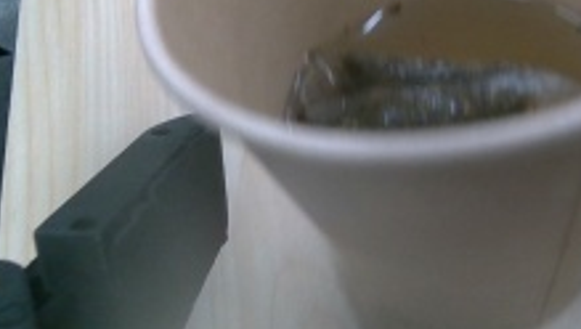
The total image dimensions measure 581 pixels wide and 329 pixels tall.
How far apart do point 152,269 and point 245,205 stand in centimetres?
7.4

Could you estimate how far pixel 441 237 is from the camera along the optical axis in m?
0.064

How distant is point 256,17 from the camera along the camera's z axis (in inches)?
3.79

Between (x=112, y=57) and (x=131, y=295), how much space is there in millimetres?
146

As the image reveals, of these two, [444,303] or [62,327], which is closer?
[62,327]

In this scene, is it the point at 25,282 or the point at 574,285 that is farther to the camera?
the point at 574,285

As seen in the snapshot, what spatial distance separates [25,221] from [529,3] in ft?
0.463

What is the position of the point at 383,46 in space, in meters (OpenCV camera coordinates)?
(0.018, -0.023, 0.110)

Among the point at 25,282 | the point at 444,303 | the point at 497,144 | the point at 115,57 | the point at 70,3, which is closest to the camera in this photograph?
the point at 497,144

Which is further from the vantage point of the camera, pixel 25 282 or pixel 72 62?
pixel 72 62

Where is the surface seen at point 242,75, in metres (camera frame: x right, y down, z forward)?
(-0.007, -0.014, 0.094)

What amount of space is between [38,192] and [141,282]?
0.114 metres

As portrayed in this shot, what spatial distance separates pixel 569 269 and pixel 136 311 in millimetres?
62

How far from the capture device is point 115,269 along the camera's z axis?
0.069 m

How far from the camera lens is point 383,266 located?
8.3 cm

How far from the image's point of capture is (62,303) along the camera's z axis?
0.071 m

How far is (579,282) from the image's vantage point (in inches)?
4.14

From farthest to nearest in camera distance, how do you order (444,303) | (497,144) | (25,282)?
(444,303), (25,282), (497,144)

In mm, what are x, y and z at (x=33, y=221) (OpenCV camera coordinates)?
(-67, 14, 170)

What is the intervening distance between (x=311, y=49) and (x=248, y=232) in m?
0.055

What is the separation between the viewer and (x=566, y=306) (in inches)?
4.34

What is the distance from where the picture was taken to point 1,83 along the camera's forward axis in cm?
32.9

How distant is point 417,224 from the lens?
6.1cm
